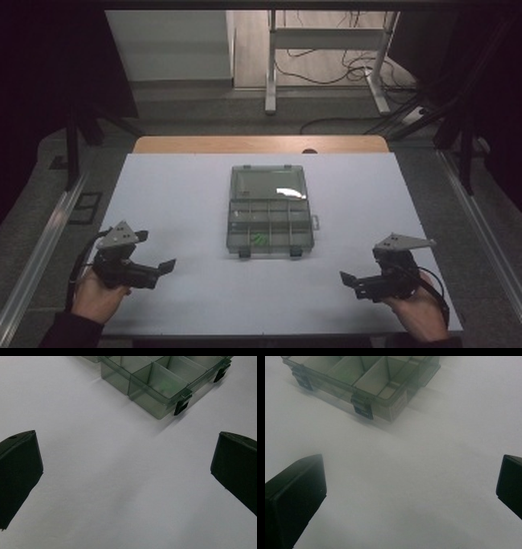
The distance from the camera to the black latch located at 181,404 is 235 millimeters.
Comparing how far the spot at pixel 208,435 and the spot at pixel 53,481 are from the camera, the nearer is the spot at pixel 53,481.
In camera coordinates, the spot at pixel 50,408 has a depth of 233 millimeters.
